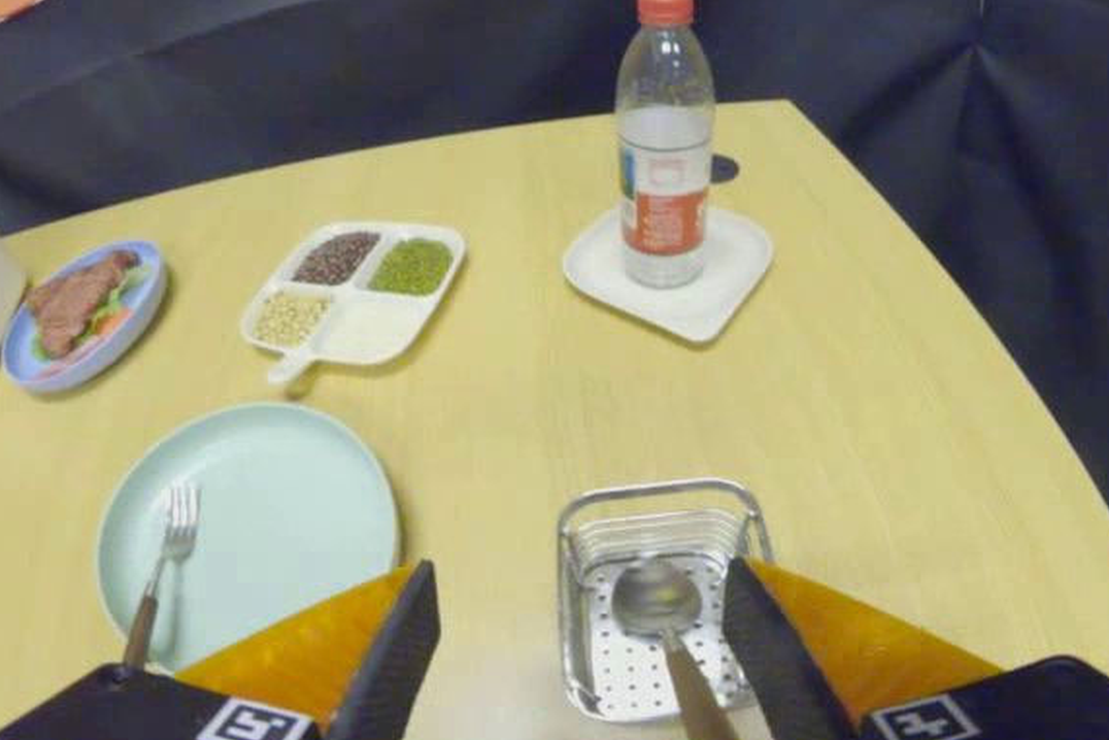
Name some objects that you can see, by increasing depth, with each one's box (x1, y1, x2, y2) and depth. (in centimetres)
- metal basket: [557, 478, 773, 723], 24.3 cm
- fork: [122, 484, 198, 670], 30.1 cm
- blue plate: [95, 402, 400, 670], 30.5 cm
- white divided tray: [241, 221, 466, 367], 42.3 cm
- white square plate: [563, 206, 775, 344], 46.3 cm

